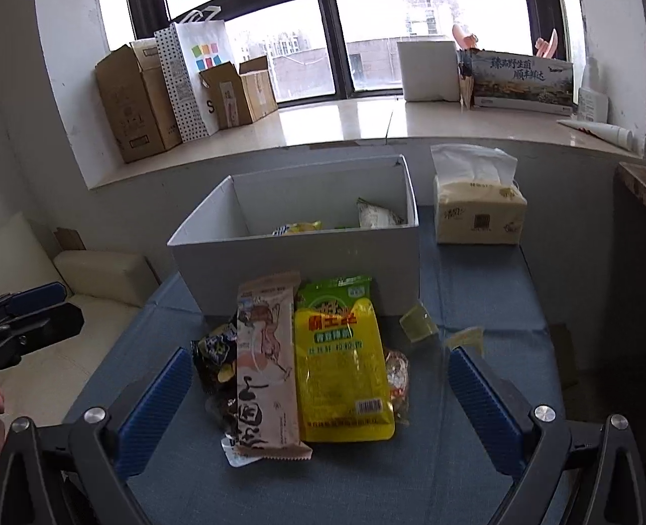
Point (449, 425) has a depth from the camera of 23.1cm.
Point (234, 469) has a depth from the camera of 22.9cm.
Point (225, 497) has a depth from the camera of 20.6cm.
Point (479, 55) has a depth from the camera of 55.6cm.
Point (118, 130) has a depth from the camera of 81.0cm.
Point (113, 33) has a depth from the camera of 70.6cm.
